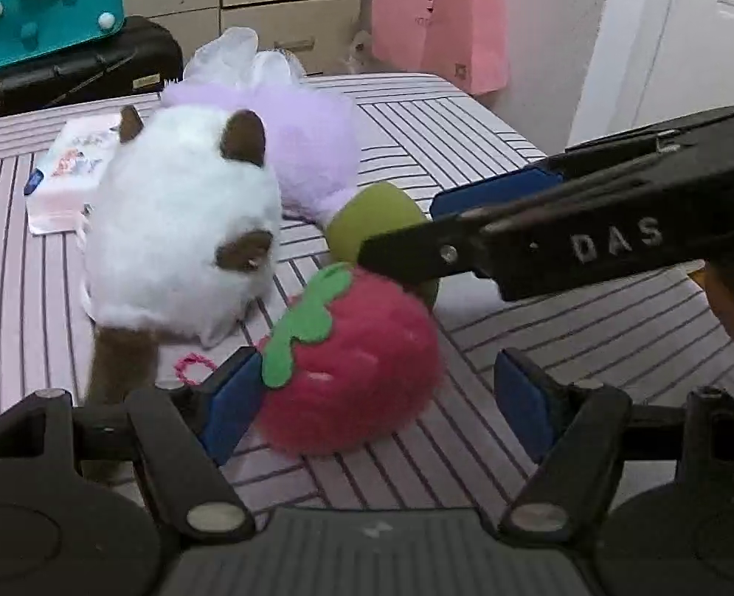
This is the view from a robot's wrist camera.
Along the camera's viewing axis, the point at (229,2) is 97 centimetres out.
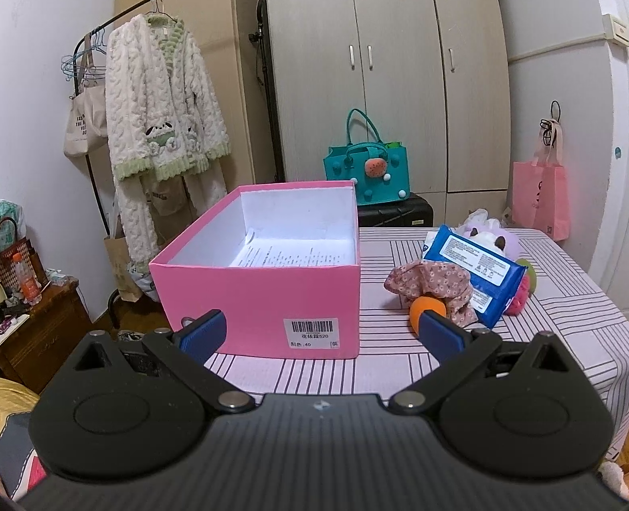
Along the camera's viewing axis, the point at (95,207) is 121 centimetres out.
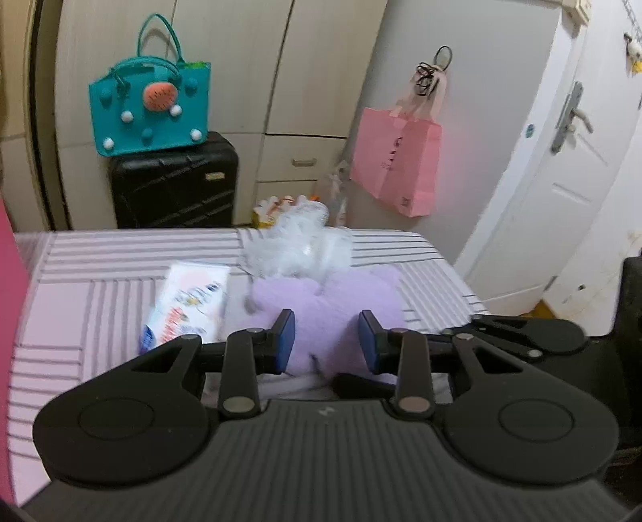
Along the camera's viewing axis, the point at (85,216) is 76 centimetres out.
